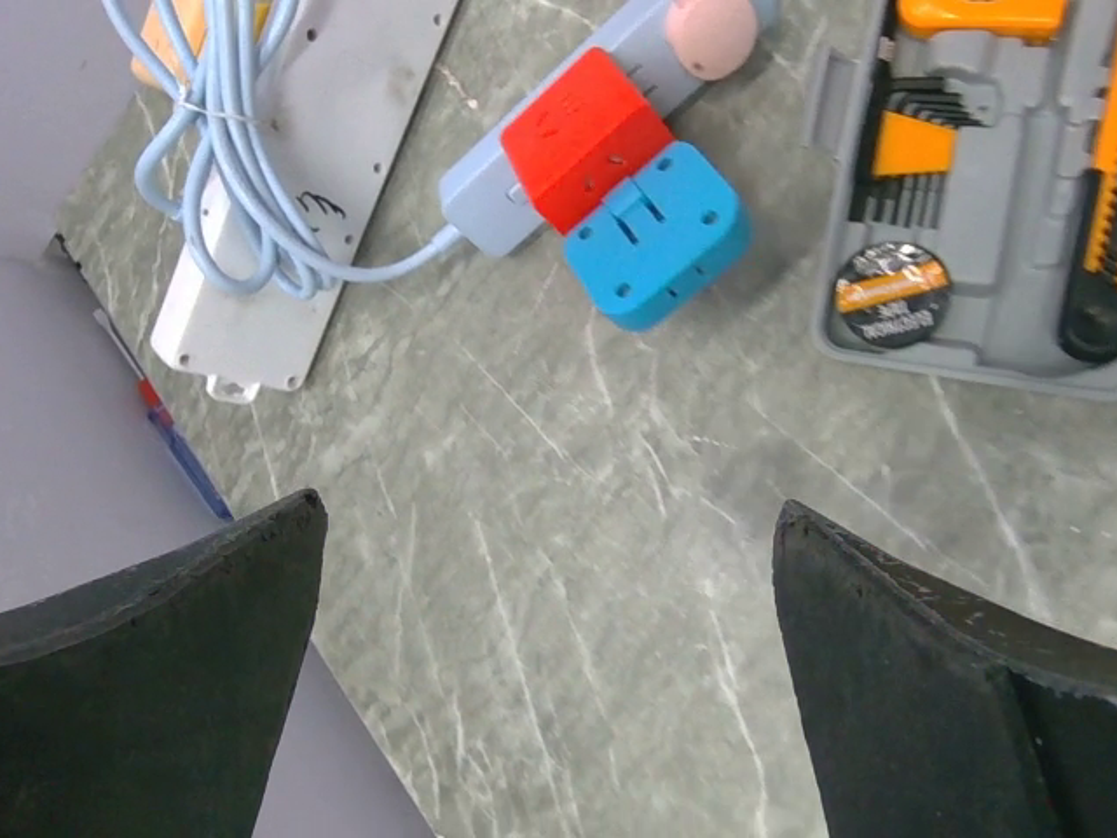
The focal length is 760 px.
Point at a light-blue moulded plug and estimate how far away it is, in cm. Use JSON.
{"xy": [660, 240], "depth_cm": 27.8}
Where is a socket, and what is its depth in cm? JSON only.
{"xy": [491, 213], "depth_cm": 36.5}
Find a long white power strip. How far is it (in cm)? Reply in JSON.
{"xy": [356, 53], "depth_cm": 37.6}
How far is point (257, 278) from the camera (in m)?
0.350
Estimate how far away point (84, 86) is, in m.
0.490
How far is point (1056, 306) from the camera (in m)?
0.298
